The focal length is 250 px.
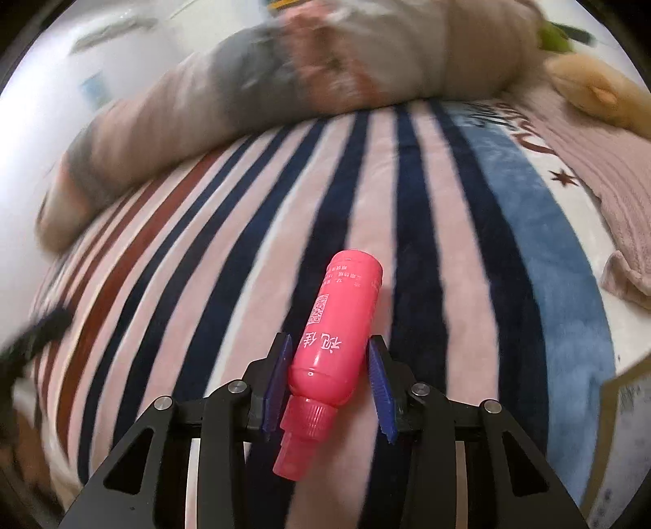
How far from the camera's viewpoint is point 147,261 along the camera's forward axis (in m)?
0.260

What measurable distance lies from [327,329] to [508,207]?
0.180 m

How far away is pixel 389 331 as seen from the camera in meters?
0.136

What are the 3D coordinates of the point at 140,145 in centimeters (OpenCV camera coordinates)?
(-40.4, -29.0, 38.0)

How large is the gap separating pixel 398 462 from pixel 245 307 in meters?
0.139

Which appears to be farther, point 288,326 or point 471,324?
point 288,326

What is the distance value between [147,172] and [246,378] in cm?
62.5

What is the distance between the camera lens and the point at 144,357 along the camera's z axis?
16.9 cm

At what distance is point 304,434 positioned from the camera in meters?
0.092

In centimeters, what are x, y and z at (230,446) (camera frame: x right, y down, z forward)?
(-2.6, 4.6, 5.3)

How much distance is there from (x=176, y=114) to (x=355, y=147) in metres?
0.365

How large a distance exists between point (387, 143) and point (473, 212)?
159 mm

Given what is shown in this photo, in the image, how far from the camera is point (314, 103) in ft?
1.189

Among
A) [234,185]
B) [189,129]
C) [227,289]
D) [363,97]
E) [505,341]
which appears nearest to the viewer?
[505,341]

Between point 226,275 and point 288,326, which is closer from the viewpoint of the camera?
point 288,326

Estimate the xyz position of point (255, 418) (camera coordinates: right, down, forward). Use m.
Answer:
(-0.022, 0.045, 0.068)

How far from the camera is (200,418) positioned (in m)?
0.066

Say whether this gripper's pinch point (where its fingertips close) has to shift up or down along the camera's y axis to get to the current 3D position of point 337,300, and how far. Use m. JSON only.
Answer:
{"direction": "up", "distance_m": 0.025}

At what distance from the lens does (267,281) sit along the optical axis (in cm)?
18.2

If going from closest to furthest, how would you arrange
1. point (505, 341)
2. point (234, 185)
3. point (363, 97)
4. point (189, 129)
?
point (505, 341) < point (234, 185) < point (363, 97) < point (189, 129)

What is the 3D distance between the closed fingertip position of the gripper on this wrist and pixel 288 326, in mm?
36

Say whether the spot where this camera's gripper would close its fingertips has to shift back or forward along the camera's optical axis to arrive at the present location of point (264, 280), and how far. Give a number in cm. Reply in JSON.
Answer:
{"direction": "forward", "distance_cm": 5.4}

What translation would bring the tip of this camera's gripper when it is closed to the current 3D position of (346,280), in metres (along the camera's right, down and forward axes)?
(0.010, -0.035, 0.001)

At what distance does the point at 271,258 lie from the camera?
19.6 centimetres

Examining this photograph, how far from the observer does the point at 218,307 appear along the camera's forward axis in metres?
0.181

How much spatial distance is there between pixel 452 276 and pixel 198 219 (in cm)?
28.4

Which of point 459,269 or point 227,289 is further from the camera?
point 227,289
